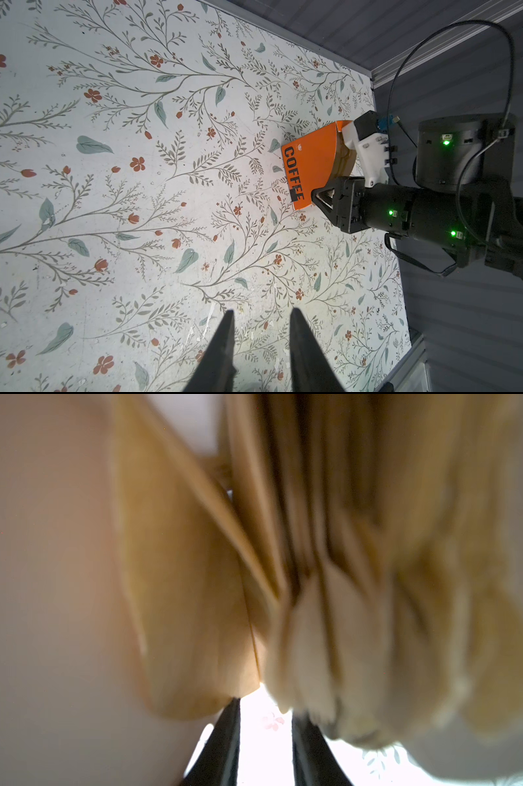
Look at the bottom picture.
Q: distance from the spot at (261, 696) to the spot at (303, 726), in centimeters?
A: 5.9 cm
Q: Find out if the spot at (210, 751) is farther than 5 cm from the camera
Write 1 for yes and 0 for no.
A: 1
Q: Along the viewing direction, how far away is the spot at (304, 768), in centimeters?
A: 7.0 cm.
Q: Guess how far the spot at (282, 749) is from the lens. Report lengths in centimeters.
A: Depth: 14.3 cm.
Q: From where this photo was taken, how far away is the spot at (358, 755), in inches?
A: Roughly 5.6 in from the viewpoint.
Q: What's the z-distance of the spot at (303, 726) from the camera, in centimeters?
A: Looks like 8.1 cm.
